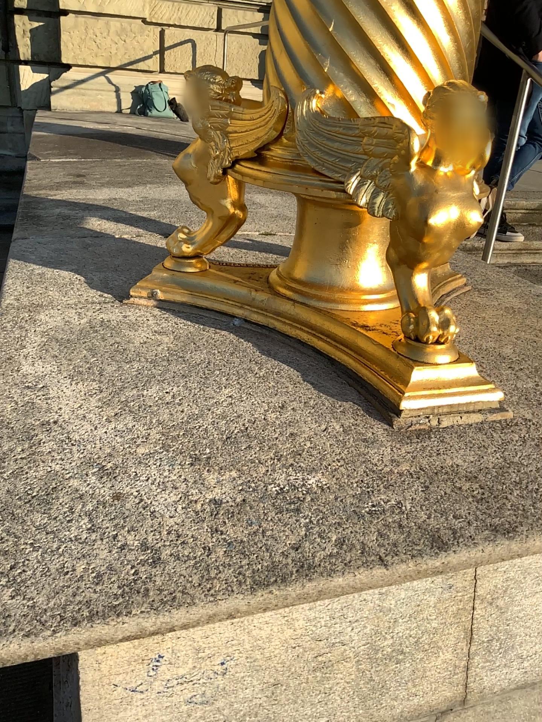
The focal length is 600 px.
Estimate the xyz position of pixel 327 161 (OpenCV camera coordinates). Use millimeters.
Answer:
(97, -325, 1013)

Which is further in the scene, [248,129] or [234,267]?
[234,267]

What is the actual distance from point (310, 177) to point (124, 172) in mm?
1975

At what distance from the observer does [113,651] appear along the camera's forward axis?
0.79m

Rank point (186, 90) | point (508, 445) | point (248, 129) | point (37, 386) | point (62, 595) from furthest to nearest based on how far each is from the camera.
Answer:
point (186, 90) > point (248, 129) > point (37, 386) > point (508, 445) > point (62, 595)

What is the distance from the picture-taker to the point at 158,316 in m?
1.28

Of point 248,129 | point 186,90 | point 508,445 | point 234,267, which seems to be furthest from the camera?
point 234,267

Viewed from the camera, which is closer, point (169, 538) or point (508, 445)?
point (169, 538)

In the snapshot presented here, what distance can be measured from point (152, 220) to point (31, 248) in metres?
0.46

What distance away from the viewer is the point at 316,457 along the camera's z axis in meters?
0.85

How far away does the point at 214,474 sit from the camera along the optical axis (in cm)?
80

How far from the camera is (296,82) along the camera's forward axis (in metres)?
1.06

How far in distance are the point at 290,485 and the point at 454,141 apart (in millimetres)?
574

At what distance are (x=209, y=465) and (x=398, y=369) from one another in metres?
0.37

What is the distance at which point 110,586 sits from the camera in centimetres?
62

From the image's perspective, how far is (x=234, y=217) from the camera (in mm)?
1321

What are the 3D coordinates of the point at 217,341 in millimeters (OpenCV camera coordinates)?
(-103, -23, 1180)

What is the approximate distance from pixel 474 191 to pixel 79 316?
81 centimetres

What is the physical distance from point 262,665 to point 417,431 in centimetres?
42

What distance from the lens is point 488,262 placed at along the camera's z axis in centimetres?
211

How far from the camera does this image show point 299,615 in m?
0.88

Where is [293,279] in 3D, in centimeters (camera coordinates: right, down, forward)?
(5, -15, 125)

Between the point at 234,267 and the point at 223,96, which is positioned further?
the point at 234,267
